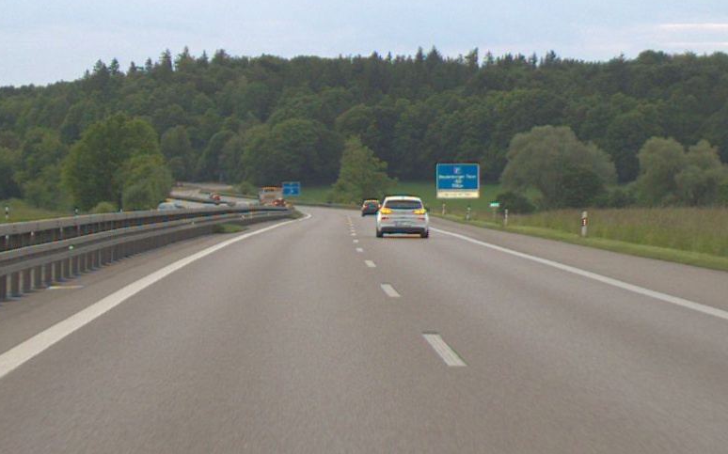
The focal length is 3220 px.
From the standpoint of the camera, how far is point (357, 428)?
810 inches

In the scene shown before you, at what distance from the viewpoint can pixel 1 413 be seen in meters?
21.5

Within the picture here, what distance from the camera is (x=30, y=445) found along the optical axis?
18.6m

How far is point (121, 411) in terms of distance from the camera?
70.9 ft

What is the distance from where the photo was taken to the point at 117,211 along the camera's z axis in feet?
205

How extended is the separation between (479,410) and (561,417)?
78 cm

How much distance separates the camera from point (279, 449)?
18.7m

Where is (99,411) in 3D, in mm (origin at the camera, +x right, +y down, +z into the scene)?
(-1776, 1229, 21621)

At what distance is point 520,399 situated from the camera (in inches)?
915

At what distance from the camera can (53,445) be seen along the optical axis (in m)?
18.6

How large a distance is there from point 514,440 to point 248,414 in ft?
8.47

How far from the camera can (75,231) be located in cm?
5325

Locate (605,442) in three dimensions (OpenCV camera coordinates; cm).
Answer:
(146, 129, 1952)

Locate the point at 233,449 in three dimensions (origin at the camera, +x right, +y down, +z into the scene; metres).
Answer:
(-0.76, 1.28, 18.72)
